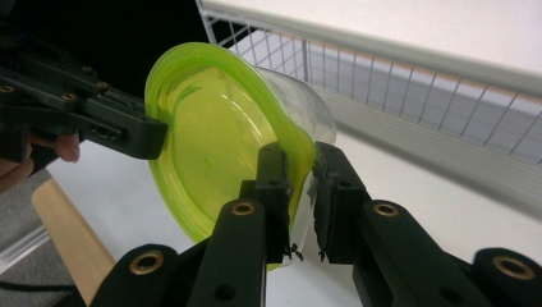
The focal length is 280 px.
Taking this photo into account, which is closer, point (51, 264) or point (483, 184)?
point (483, 184)

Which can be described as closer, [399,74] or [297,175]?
[297,175]

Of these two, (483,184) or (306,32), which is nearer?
(306,32)

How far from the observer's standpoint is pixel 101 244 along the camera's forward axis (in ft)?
1.096

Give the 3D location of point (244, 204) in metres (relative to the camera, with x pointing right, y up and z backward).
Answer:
(-0.007, -0.013, -0.070)

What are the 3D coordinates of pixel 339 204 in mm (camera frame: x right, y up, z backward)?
(19, -14, -75)

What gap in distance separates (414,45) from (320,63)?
36.3 centimetres

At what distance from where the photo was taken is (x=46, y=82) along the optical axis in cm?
16.0

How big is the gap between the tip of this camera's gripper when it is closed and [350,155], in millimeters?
255

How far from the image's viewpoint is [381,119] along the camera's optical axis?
15.04 inches

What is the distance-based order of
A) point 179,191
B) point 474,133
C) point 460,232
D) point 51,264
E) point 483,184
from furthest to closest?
point 51,264 > point 474,133 > point 483,184 > point 460,232 > point 179,191

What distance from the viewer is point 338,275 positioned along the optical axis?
0.271 metres

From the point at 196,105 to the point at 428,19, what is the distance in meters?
0.158

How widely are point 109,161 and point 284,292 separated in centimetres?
33.0

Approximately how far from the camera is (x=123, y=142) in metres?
0.147

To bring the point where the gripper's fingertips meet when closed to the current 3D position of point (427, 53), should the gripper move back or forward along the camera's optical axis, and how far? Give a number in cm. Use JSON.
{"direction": "forward", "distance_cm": 4.5}

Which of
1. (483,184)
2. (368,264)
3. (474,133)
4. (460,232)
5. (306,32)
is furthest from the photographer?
(474,133)

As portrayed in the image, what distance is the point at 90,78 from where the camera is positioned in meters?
0.167

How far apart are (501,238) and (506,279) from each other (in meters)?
0.276

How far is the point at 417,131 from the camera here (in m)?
0.358

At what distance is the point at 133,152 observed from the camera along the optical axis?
14.9 cm

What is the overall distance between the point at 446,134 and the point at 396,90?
109 millimetres

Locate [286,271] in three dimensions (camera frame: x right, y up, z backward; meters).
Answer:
(0.017, -0.120, -0.280)

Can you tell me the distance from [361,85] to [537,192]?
254mm

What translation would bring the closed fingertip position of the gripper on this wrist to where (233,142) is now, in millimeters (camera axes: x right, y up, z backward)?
(-27, 12, -22)

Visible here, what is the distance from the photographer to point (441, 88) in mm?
415

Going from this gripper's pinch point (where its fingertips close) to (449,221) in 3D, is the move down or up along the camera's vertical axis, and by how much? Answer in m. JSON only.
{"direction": "down", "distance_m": 0.062}
